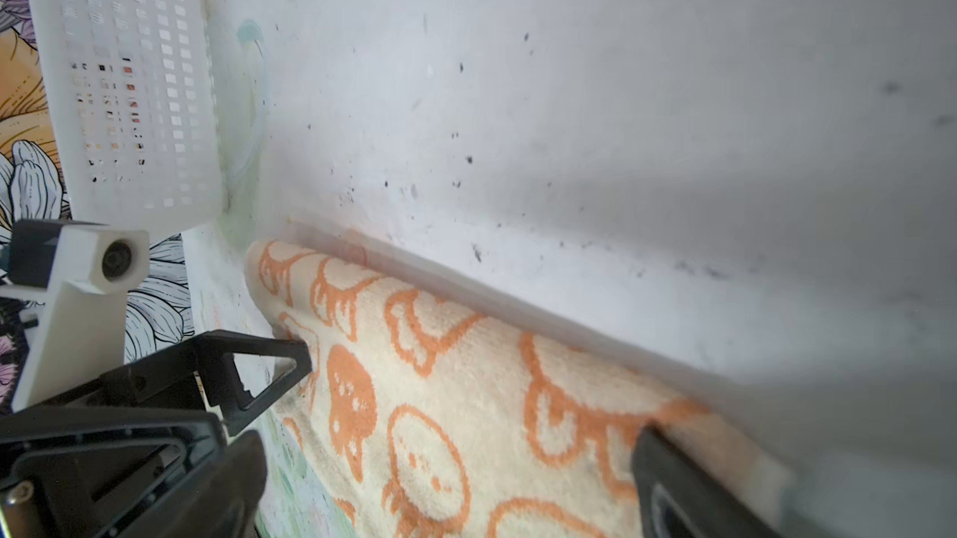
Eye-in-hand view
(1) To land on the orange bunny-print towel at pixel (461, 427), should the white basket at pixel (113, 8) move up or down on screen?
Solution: Down
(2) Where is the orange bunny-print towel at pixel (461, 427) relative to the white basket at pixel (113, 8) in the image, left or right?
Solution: Right
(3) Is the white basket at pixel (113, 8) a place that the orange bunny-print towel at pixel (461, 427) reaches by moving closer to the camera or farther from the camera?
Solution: Farther
